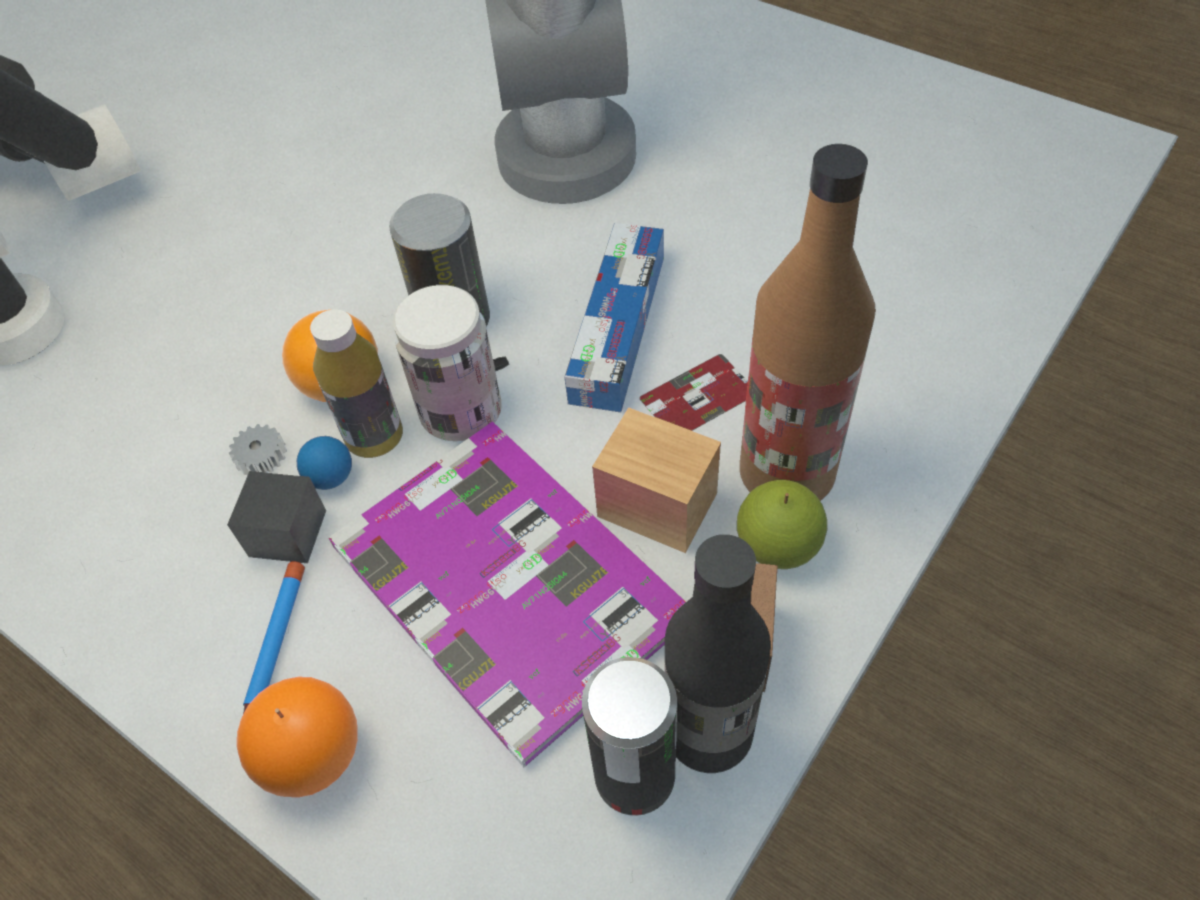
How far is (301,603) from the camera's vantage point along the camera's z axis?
764 mm

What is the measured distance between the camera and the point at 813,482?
0.762 metres

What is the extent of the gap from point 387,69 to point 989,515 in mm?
1257

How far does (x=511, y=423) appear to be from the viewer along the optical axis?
0.852 meters

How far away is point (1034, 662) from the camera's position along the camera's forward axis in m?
1.645

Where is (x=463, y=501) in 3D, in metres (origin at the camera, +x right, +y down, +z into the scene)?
(-0.106, 0.040, 0.793)

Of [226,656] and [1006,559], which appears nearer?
[226,656]

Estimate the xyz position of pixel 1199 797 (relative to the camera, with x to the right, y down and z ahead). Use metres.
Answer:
(0.883, 0.512, 1.511)

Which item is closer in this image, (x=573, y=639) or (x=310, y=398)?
(x=573, y=639)

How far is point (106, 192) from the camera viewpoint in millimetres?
1052

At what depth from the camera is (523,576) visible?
0.752 meters

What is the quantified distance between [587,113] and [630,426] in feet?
1.192

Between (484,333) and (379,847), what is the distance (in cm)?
36.8

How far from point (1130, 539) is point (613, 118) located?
4.141 feet

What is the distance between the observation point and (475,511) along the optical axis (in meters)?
0.787

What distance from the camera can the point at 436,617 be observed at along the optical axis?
73.6 centimetres

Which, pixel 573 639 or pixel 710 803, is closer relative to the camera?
pixel 710 803
